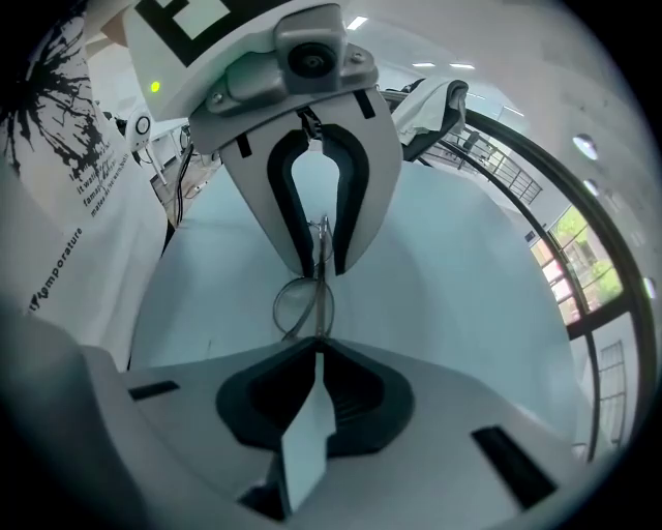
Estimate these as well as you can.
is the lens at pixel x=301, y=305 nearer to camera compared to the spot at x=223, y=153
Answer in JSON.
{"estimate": false}
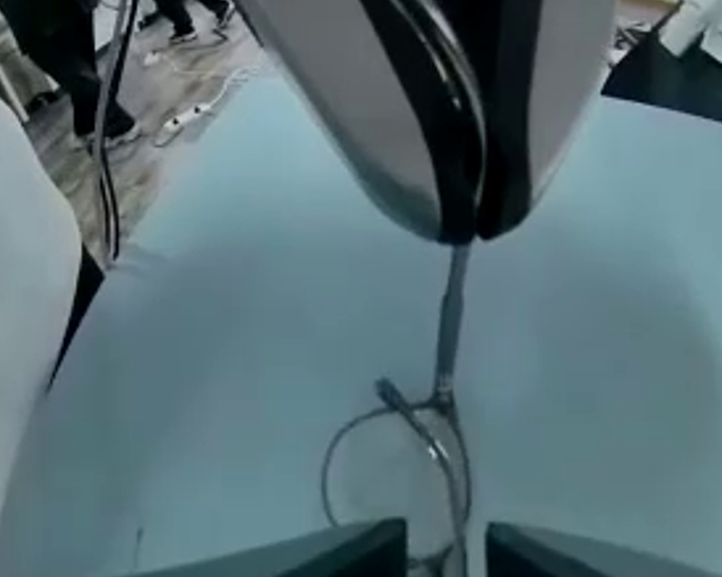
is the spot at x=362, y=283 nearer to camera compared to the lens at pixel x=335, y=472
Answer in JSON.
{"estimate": false}
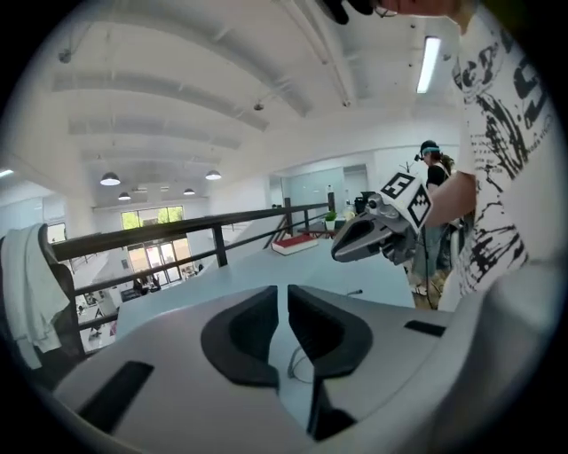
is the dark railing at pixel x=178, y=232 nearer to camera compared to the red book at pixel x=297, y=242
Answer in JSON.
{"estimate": true}
